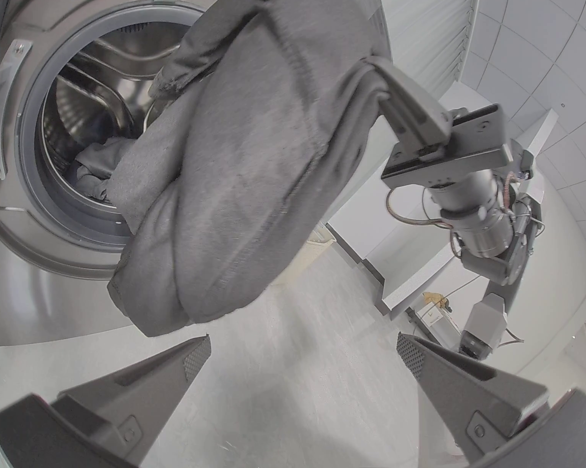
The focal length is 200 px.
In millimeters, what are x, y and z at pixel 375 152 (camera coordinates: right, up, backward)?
(882, 883, -1944)

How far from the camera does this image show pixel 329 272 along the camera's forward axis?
5.391 feet

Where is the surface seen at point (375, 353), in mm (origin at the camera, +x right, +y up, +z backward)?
(541, -791, -1111)

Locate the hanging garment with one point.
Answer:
[240, 174]

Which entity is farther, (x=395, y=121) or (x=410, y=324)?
(x=410, y=324)

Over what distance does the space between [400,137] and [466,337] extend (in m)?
0.459

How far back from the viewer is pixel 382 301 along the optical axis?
1771 millimetres

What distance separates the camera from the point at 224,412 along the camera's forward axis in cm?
38.6

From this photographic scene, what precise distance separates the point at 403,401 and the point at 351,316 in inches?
26.39

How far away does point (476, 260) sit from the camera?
0.603 ft

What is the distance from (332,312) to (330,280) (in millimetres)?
375

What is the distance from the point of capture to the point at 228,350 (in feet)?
1.806

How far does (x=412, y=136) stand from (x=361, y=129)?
0.050 meters

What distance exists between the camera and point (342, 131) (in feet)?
0.324

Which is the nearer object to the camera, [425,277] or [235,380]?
[235,380]

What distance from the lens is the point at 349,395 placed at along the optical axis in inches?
27.32

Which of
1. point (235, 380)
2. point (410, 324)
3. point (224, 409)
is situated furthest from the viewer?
point (410, 324)

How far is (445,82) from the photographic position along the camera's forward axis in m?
1.683
